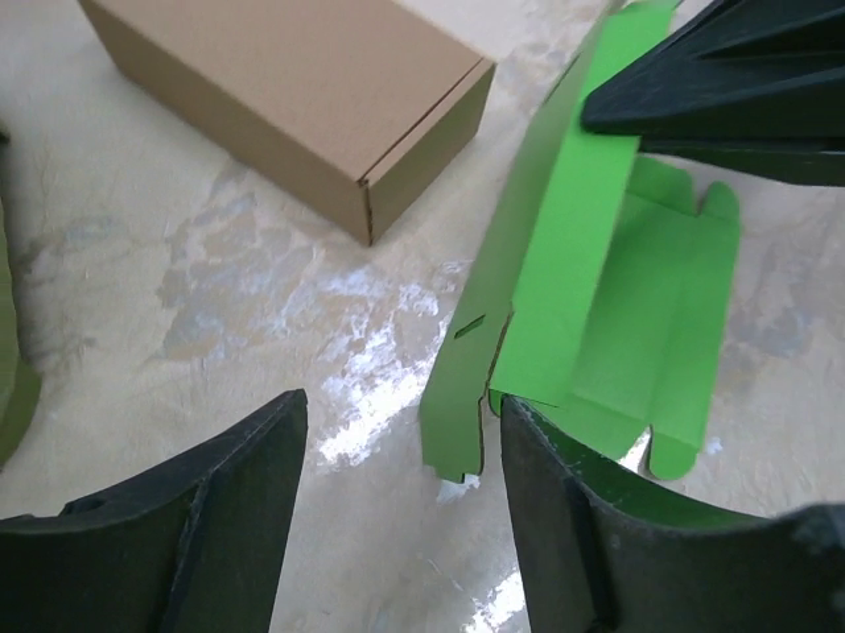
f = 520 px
<question>Looking down from my wrist, is the card off to my left?</question>
<answer>no</answer>
